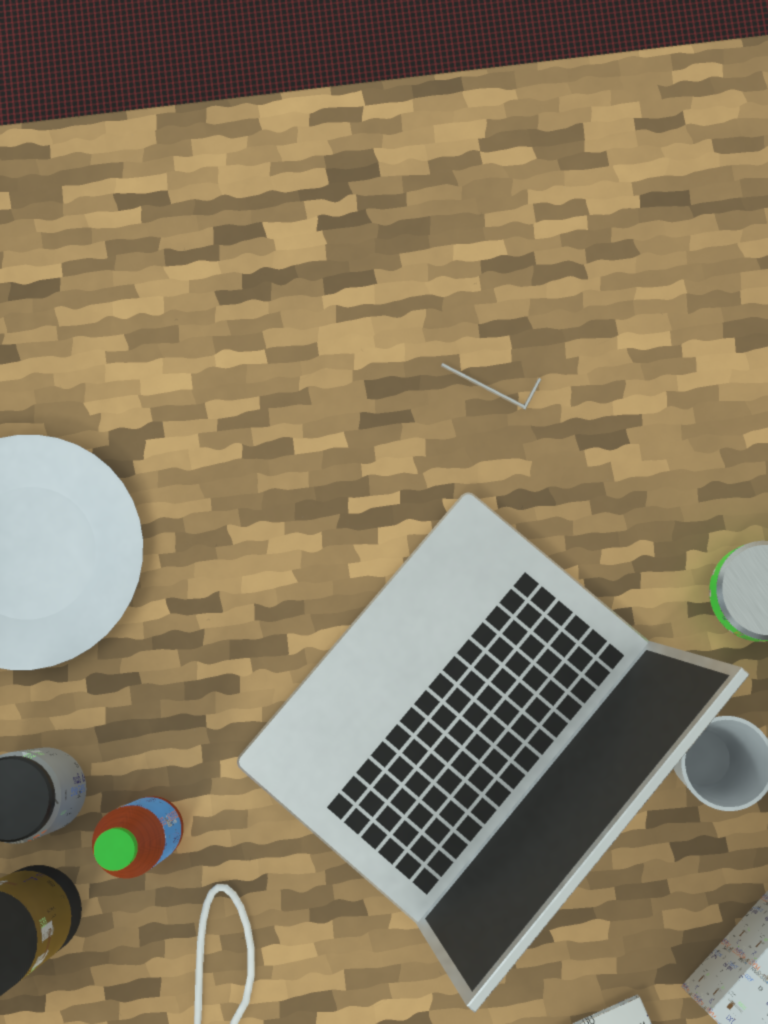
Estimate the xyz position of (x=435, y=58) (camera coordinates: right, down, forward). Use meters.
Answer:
(0.078, -0.686, 2.073)

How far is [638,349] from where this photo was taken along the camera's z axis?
1227 mm

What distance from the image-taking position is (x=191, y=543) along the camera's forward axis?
120.4cm

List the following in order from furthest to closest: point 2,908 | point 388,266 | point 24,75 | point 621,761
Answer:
point 24,75
point 388,266
point 621,761
point 2,908

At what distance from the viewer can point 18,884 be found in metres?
1.058

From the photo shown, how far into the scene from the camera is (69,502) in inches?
47.42

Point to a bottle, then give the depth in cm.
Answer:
[137, 836], 102.9 cm

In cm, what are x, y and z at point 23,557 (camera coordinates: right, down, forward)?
(-31.5, 4.0, 119.8)

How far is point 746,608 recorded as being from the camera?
45.70 inches

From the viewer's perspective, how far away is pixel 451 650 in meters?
1.179

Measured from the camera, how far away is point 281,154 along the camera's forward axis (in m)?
1.251

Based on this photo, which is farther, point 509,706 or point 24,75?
point 24,75

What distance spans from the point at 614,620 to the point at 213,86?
1238 millimetres

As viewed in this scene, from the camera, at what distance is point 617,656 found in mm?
1177

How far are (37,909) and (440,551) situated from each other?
0.437 m

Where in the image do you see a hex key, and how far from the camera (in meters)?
[493, 390], 1.219 meters

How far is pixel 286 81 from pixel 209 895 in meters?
1.333

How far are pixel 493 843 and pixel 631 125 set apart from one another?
2.146 feet

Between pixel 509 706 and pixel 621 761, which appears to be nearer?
pixel 621 761
